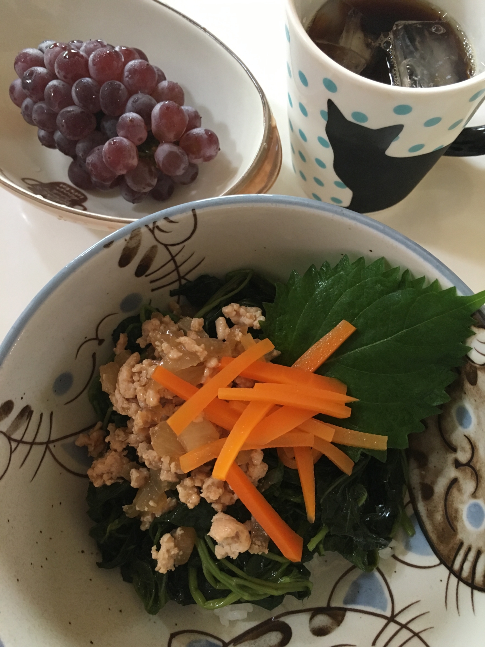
**Estimate how far from the lens the red grape at (168, 121) is. (in centimeters)**
Roughly 28.8 cm

**How much jaw opening does the bunch of grapes require? (in centimeters)**
Roughly 6.8 cm

**the ground chicken at (229, 536) how wide
(in centimeters)**
Roughly 1.3 cm

